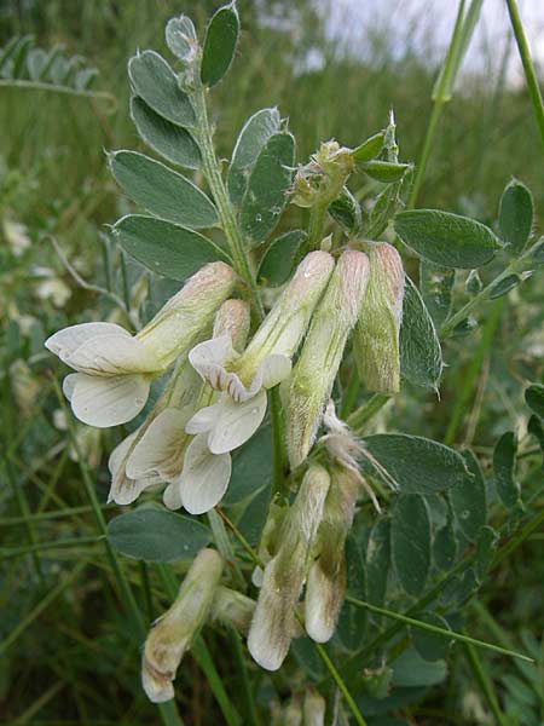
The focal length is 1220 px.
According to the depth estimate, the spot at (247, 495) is 17.1 cm from the camera.
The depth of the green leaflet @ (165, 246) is 14.8 cm.
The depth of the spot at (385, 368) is 13.1 cm.
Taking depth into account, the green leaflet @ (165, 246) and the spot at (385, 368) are 3.4 cm apart.
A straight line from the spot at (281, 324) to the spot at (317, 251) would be 1.0 cm long.
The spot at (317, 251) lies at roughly 13.8 cm from the camera.
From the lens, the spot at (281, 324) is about 13.5 cm away.
